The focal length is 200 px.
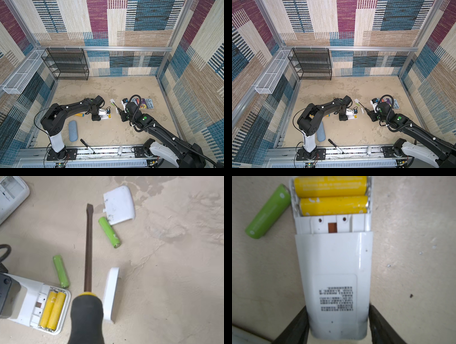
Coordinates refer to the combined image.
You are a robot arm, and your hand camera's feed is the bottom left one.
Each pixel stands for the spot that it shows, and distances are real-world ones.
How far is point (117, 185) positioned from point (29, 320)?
8.15 inches

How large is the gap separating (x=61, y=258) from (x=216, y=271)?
7.10 inches

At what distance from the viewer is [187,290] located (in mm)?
232

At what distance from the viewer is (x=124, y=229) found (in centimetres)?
27.1

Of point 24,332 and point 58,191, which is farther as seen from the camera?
point 58,191

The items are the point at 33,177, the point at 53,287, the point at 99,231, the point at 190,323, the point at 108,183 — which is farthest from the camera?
the point at 33,177

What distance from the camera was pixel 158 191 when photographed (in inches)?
11.25

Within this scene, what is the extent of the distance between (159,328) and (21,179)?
0.28 meters

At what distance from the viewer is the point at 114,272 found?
0.21 metres

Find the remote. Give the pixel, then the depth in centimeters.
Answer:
(31, 306), 23.7 centimeters

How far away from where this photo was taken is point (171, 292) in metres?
0.23

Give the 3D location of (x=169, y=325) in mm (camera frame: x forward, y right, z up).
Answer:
(220, 60, -66)

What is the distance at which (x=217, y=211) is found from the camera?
0.866 feet

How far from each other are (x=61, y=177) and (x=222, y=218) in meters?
0.23

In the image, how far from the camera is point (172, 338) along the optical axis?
0.21 metres

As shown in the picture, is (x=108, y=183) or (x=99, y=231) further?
(x=108, y=183)

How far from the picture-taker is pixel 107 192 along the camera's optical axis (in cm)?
29.2

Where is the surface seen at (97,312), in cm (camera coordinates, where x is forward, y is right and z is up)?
(9.6, -0.7, -2.4)
